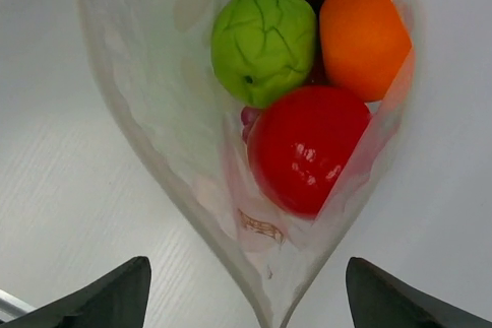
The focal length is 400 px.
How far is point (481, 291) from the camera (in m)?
0.382
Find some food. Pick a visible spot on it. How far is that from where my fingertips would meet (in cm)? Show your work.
Where the fingertips would meet: at (246, 265), depth: about 14.9 cm
Food: at (263, 37), depth: about 22.5 cm
Forward = object depth - fingertip depth = 22.5 - 14.9 = 7.6 cm
Right of the fingertips: about 0.9 cm
Down from the fingertips: about -12.0 cm
Total distance = sqrt(forward^2 + right^2 + down^2) = sqrt(7.6^2 + 0.9^2 + (-12.0)^2) = 14.2 cm
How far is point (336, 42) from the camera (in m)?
0.234
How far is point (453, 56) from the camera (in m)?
0.346
